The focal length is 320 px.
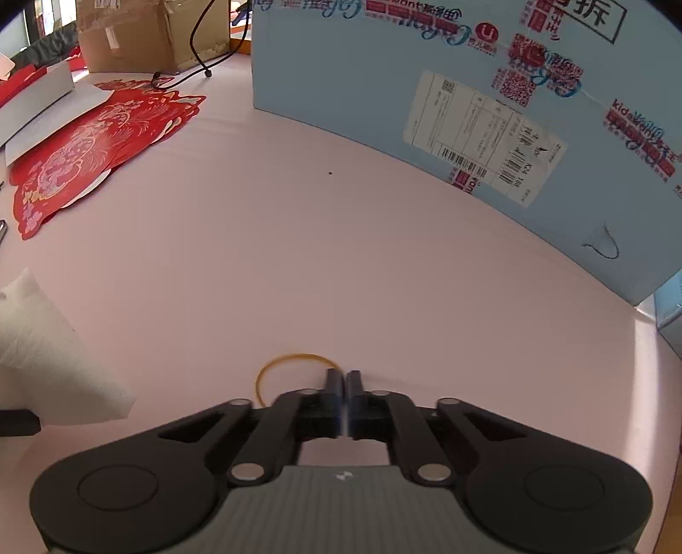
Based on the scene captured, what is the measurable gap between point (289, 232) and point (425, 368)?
0.13m

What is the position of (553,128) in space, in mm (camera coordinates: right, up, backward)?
(159, 133, -175)

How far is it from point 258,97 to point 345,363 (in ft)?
0.98

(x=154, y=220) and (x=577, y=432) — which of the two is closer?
(x=577, y=432)

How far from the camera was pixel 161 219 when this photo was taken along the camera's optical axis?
21.0 centimetres

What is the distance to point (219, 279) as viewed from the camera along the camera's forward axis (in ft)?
0.63

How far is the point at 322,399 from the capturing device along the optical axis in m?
0.10

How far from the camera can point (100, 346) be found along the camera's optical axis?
15.6cm

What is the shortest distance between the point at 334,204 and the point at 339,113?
11.0cm

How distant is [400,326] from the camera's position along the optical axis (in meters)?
0.19

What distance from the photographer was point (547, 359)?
0.19 meters

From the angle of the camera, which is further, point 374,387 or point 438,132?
point 438,132

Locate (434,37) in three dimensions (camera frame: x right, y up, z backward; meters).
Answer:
(0.068, 0.199, -0.168)

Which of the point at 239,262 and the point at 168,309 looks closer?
the point at 168,309

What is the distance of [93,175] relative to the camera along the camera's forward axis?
8.80 inches

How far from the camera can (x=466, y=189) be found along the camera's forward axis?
26.3cm

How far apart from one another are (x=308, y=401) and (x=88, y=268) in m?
0.20

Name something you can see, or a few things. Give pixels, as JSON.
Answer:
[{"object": "thin yellow rubber band", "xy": [277, 367]}]
